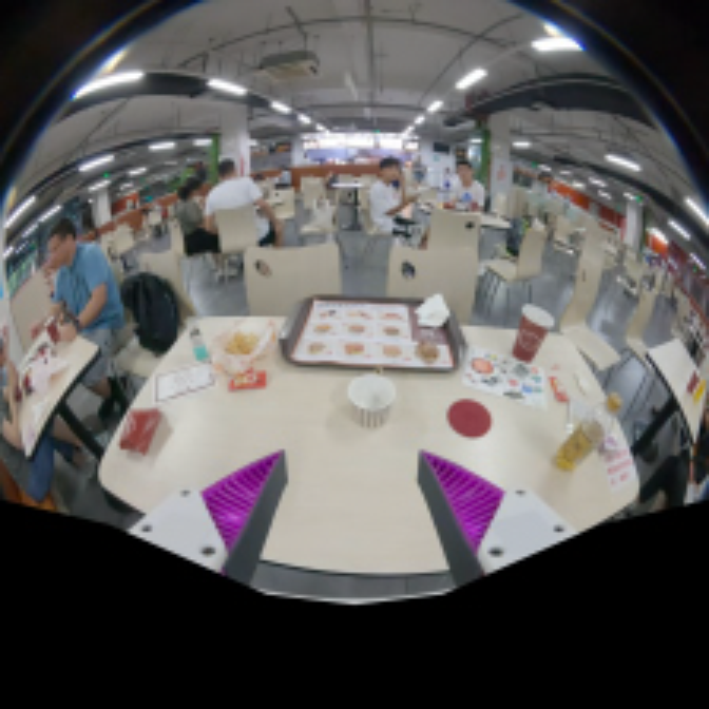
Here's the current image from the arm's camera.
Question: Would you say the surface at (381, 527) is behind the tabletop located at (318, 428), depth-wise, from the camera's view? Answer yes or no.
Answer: No.

